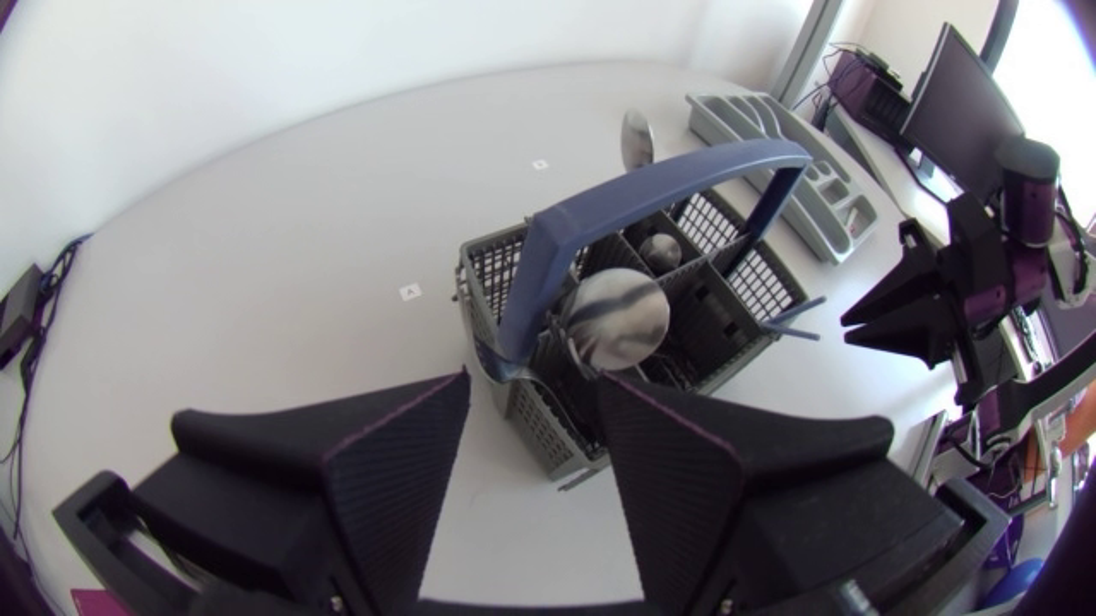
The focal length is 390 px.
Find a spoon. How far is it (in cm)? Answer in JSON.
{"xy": [619, 317], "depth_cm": 15.8}
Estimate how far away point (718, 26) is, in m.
0.783
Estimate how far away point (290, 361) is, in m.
0.289
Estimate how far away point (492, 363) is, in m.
0.196
